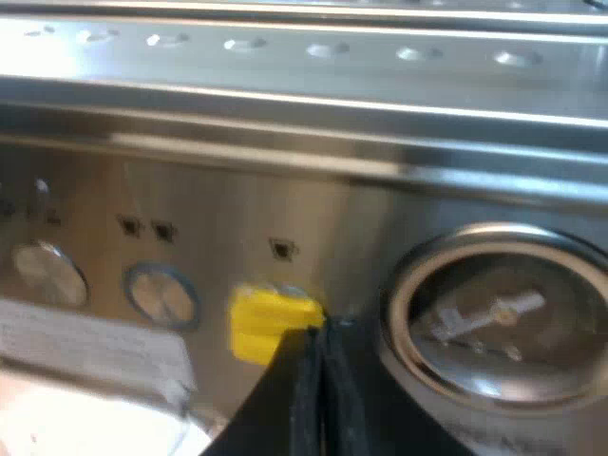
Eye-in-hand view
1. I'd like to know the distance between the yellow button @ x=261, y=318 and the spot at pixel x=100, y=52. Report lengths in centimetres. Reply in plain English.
The distance is about 6.4 centimetres.
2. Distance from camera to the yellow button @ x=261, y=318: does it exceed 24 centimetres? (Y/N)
N
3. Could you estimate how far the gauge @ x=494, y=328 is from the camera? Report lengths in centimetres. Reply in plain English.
11.1 centimetres.
